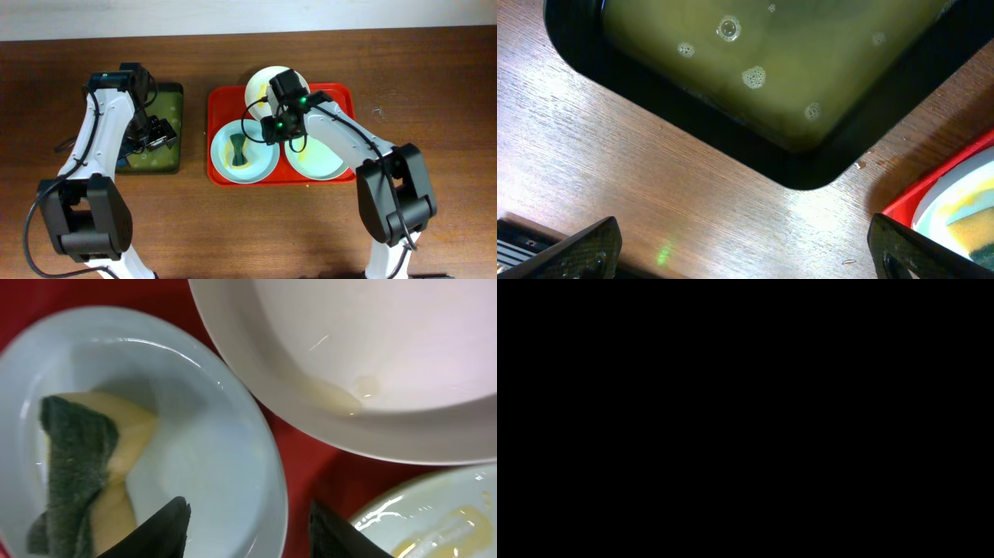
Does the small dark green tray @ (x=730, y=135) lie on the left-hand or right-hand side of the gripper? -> left
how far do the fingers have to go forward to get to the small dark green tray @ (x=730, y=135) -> 8.8 centimetres
